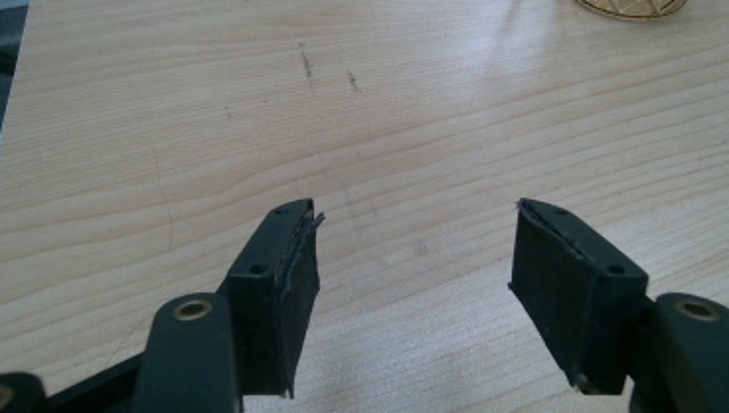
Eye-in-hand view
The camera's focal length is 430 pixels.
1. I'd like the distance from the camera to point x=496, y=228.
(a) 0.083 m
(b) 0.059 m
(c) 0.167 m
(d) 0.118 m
(c) 0.167 m
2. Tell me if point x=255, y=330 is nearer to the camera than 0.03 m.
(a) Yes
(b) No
(b) No
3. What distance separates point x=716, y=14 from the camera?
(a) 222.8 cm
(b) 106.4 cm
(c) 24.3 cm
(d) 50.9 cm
(c) 24.3 cm
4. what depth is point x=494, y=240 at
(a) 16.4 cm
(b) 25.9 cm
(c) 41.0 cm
(a) 16.4 cm
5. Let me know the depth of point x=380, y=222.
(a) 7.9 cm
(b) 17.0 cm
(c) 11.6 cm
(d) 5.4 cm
(b) 17.0 cm
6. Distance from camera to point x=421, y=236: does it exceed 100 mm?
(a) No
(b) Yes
(b) Yes
